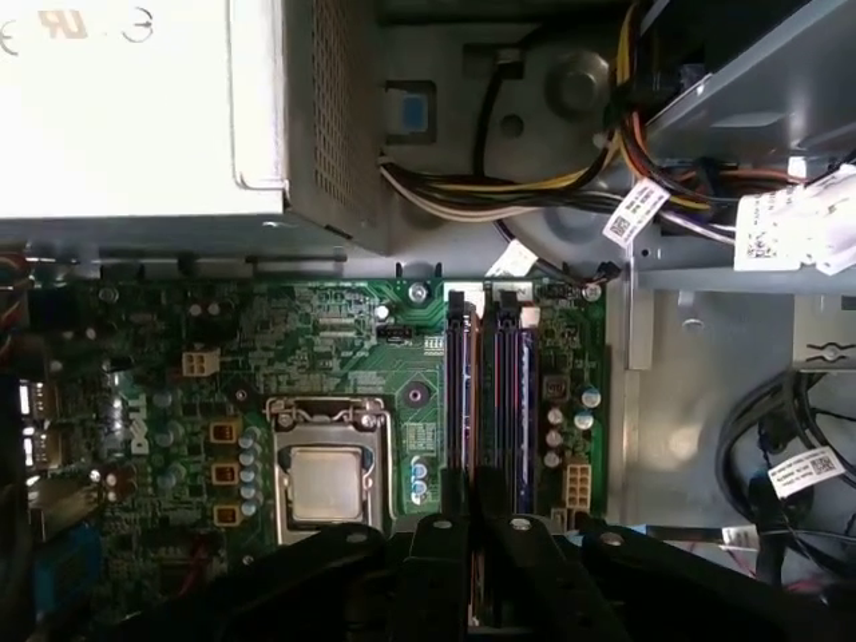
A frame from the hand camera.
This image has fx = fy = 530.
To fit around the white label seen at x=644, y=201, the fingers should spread 1.2cm.
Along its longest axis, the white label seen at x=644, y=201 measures 2.4cm.
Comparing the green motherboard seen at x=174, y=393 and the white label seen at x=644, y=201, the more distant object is the green motherboard.
